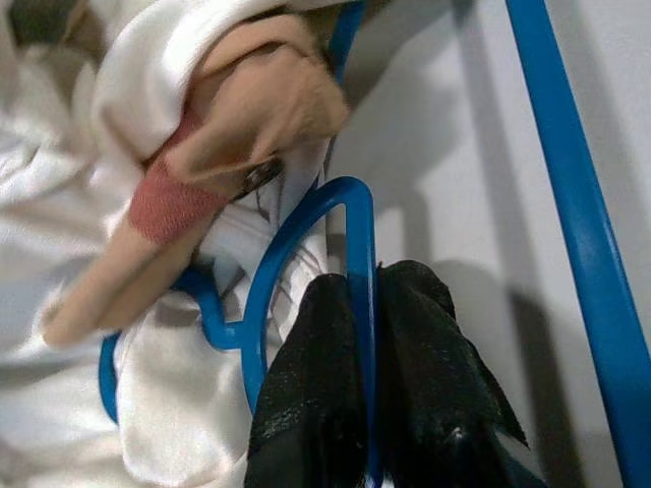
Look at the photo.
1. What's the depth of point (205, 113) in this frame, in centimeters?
9.7
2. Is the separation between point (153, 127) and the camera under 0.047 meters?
No.
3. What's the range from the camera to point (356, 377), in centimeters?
6.4
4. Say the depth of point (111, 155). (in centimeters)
10.7
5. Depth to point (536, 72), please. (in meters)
0.094
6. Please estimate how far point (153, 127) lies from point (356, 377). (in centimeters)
7.9
